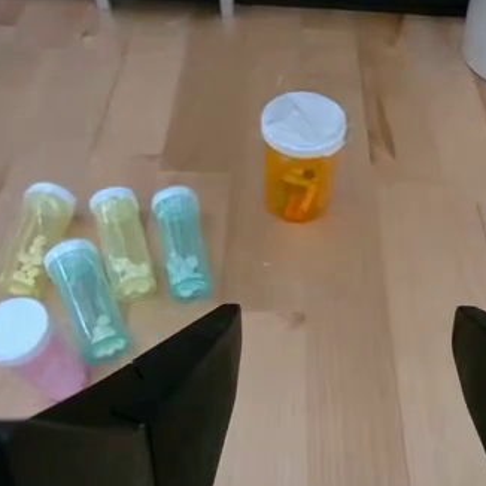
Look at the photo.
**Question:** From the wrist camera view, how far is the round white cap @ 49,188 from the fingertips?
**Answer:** 226 mm

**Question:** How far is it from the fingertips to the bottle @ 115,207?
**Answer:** 201 mm

